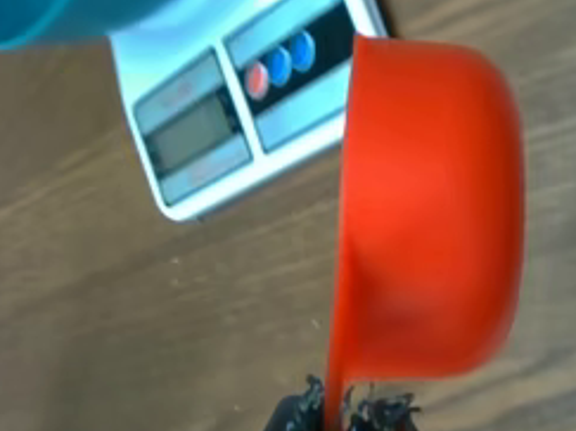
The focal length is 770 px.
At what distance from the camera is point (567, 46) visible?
0.820ft

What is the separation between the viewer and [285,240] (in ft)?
1.144

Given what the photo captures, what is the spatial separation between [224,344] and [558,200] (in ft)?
0.612

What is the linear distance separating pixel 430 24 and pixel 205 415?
22.2 centimetres

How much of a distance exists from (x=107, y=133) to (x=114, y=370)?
13.2cm

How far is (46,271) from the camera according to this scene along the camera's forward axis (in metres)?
0.495

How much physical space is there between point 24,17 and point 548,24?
0.752 feet

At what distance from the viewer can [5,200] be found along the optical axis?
0.529 metres

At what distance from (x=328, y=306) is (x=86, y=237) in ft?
0.614

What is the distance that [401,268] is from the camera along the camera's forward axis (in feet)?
0.312

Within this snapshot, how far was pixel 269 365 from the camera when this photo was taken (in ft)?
1.180

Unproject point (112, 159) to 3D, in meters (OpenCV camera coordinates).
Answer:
(-0.097, -0.032, 0.441)

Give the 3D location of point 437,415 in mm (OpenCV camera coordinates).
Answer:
(58, 76, 296)

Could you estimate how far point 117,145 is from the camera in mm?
437

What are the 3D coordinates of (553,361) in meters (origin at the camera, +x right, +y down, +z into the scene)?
(0.092, 0.050, 0.261)

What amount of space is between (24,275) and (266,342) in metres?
0.221

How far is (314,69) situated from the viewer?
0.308 m

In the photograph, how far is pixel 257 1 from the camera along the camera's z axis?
0.323 metres
